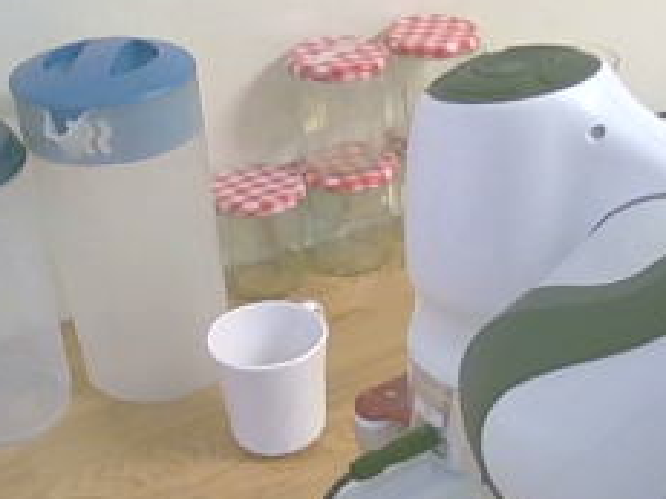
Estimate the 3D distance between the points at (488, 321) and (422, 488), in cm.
8.9
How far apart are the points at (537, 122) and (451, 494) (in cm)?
17.8
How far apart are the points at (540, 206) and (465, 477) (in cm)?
14.2
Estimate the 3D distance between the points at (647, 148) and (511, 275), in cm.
7.0
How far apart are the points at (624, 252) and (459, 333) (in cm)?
10.5
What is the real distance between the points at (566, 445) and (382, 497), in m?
0.16
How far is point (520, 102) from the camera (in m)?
0.41
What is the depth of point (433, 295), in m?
0.46
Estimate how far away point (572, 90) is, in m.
0.41
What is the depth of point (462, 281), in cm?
44.8
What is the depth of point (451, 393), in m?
0.48
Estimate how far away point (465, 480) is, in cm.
51.4
